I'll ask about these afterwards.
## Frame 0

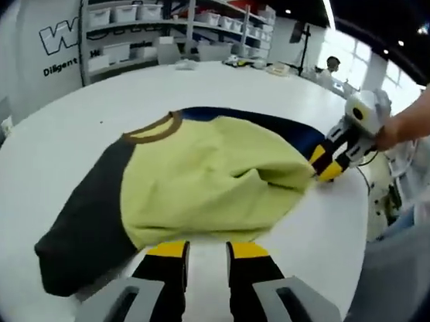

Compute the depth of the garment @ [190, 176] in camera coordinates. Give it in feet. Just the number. 0.8
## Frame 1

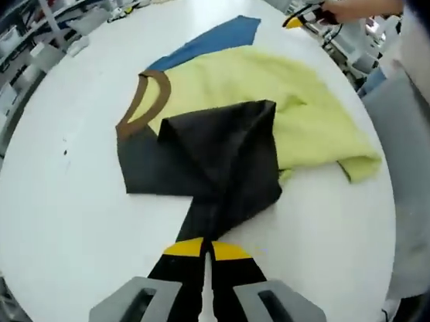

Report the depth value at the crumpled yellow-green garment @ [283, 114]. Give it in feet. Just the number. 0.7
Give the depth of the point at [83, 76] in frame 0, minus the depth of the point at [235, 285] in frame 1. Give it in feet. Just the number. 4.7
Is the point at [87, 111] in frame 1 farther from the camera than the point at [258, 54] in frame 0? Nope
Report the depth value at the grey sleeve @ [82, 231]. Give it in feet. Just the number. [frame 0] 0.4
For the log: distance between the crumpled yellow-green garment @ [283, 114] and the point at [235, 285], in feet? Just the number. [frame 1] 0.7
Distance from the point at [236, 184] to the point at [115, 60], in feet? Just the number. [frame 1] 1.4
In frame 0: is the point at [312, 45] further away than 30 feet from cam Nope
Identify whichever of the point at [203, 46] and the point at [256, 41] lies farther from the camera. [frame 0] point at [256, 41]
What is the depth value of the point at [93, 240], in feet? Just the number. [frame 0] 0.4
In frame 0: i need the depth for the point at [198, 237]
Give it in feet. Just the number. 0.5
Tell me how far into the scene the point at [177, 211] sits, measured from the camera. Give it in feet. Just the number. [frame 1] 0.5
